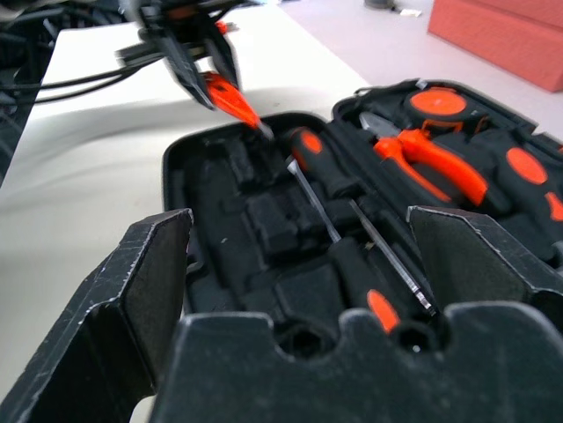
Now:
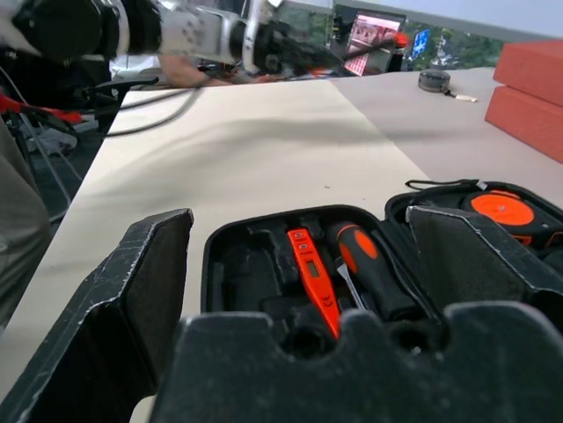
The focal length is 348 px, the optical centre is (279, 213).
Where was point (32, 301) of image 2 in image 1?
out of view
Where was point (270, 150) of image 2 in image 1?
hidden
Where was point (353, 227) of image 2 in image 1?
[303, 130]
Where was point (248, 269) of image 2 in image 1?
[208, 178]
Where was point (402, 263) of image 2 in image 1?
[348, 154]
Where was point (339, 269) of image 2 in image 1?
[289, 166]
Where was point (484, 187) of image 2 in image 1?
[423, 86]
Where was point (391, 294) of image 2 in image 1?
[339, 179]
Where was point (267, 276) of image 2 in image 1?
[226, 181]
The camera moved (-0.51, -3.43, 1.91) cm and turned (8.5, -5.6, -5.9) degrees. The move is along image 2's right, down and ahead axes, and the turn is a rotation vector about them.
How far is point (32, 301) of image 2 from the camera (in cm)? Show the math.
In image 1: out of view, so can't triangulate
Depth by eye: about 26.5 cm
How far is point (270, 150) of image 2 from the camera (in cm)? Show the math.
In image 1: hidden, so can't triangulate
Depth by eye: about 45.4 cm
